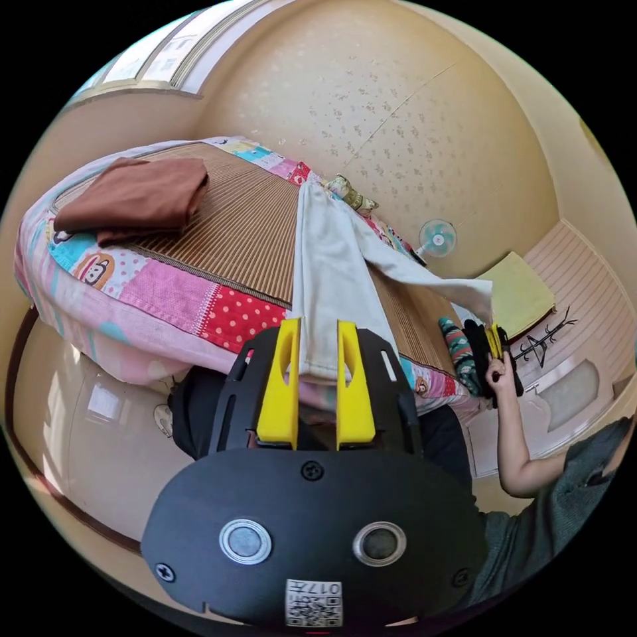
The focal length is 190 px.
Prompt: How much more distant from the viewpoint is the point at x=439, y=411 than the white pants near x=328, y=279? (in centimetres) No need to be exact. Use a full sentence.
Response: Along the viewing axis, the point at x=439, y=411 lies beyond the white pants near x=328, y=279 by 12 centimetres.

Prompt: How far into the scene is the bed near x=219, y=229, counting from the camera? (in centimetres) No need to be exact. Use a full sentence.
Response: Along the camera's viewing axis, the bed near x=219, y=229 is 35 centimetres out.

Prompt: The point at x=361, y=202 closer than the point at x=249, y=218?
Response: no

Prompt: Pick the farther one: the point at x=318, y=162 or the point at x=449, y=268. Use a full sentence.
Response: In this photo, of the point at x=318, y=162 and the point at x=449, y=268, the more distant one is the point at x=449, y=268.

